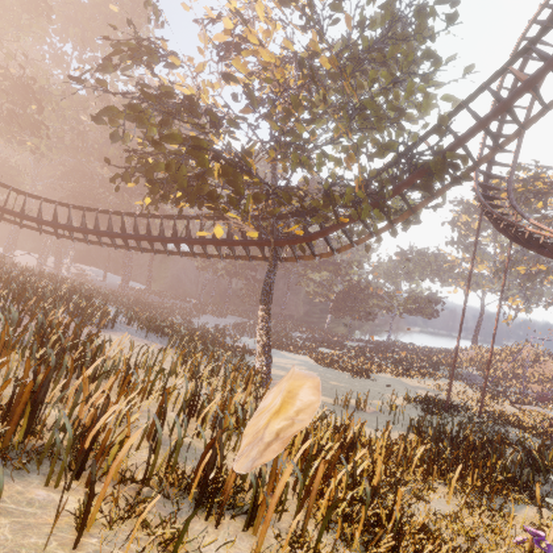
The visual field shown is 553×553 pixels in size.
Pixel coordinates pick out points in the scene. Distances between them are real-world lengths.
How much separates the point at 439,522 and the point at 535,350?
55018mm

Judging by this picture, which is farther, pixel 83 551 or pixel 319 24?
pixel 319 24

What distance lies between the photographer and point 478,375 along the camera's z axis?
155ft

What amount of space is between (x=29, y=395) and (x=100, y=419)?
1.20 metres

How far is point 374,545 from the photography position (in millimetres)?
6200

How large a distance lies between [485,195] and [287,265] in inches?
1847

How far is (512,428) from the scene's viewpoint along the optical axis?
75.3ft

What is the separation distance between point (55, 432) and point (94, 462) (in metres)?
1.32

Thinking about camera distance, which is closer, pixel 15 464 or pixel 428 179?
pixel 15 464

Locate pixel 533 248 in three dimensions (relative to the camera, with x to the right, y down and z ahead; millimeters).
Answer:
(12697, -1296, 21006)

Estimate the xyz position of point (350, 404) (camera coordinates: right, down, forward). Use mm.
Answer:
(4012, 6975, 22121)

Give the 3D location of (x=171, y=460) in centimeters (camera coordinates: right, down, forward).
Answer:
(-185, 328, 720)

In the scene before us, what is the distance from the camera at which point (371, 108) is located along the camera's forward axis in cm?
1649

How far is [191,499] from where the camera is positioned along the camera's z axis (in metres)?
5.95

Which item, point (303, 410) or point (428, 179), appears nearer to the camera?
point (303, 410)

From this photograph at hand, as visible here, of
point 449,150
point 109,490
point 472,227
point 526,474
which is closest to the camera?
point 109,490

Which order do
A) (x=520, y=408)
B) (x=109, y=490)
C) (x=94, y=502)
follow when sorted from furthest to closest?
1. (x=520, y=408)
2. (x=109, y=490)
3. (x=94, y=502)

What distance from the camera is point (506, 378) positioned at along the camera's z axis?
50966 mm

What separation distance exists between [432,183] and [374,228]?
3457mm

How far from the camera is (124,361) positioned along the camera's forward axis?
10.6 metres

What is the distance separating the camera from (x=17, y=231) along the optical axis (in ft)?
184

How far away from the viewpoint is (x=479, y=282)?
70140 mm

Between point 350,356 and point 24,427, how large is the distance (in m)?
38.4
